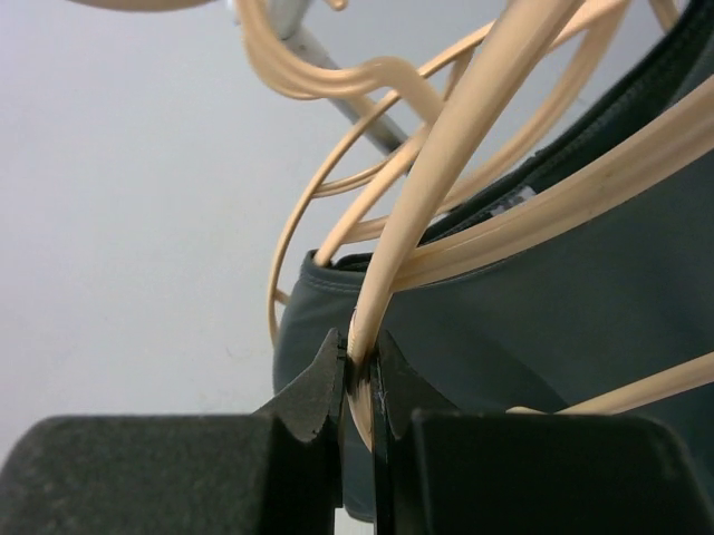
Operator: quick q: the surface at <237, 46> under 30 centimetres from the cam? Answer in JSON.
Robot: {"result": false}
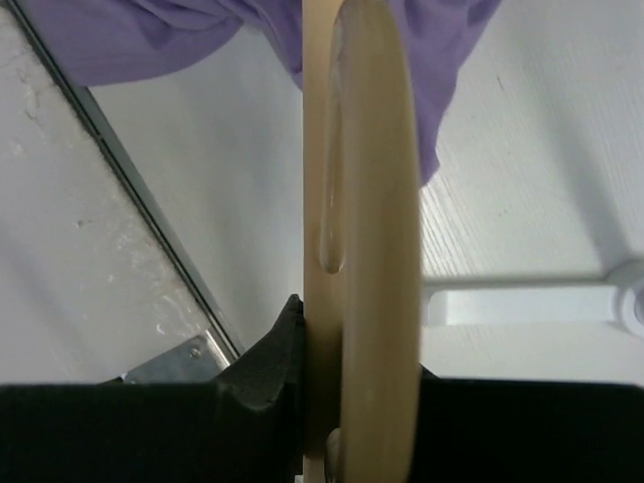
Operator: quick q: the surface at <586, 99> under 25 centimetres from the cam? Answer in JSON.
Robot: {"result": false}
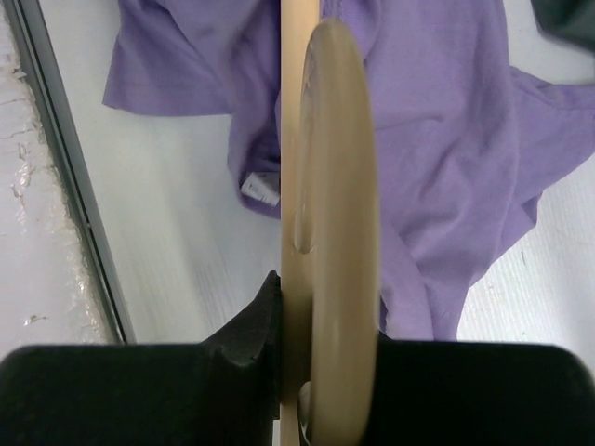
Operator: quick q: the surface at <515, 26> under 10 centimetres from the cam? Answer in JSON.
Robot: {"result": false}
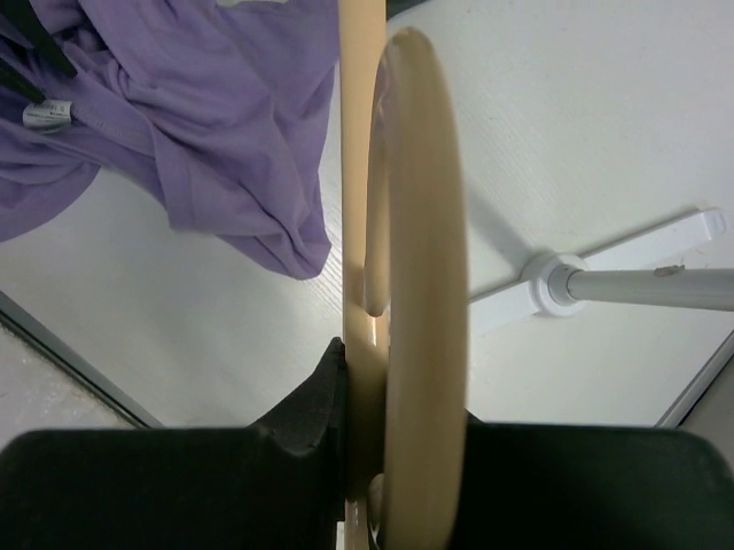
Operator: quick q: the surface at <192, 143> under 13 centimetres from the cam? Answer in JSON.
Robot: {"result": false}
